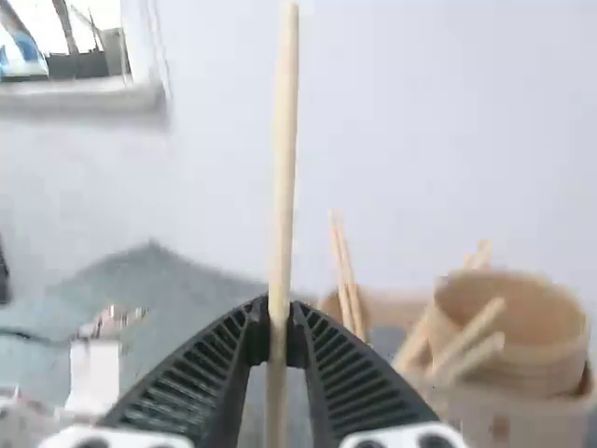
<question>In this picture, how far from the camera is point <368, 389>? Use a full sentence.</question>
<answer>From the viewpoint of this photo, point <368, 389> is 88 mm away.</answer>
<question>What's the camera's distance to point <323, 279>? Tell me briefly.</question>
<answer>The distance between the lens and point <323, 279> is 576 mm.</answer>
<question>What's the distance to point <408, 50> from the camera position? Tell me briefly.</question>
<answer>The distance from the camera to point <408, 50> is 415 mm.</answer>
<question>From where this photo was taken, how far away is point <245, 236>? Tell me briefly.</question>
<answer>From the lens, point <245, 236> is about 637 mm away.</answer>
<question>Point <62, 145> — depth? Use a full sentence.</question>
<answer>Seen from the camera, point <62, 145> lies at a depth of 815 mm.</answer>
<question>What's the range from the camera to point <321, 228>? Use a full sentence.</question>
<answer>From where the picture was taken, point <321, 228> is about 548 mm away.</answer>
<question>Roughly how far is point <368, 389> from point <245, 236> in the actual scene? Tell me briefly.</question>
<answer>The 3D distance between point <368, 389> and point <245, 236> comes to 559 mm.</answer>
<question>What's the camera depth reading for point <387, 101>? Tell me briefly.</question>
<answer>The photo places point <387, 101> at a depth of 445 mm.</answer>
